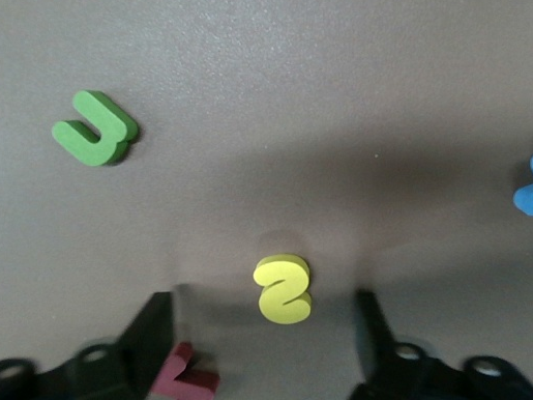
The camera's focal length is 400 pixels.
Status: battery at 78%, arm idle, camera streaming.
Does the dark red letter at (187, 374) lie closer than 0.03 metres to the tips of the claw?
nope

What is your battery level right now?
My battery is at 78%.

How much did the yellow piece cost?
I can't tell from a photo.

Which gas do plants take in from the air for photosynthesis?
Carbon dioxide.

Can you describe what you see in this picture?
Several colourful letter-shaped pieces, including a green one, a yellow one and a dark red one, lie on a plain grey surface, with black gripper fingers at the bottom and part of a blue piece at the right edge.

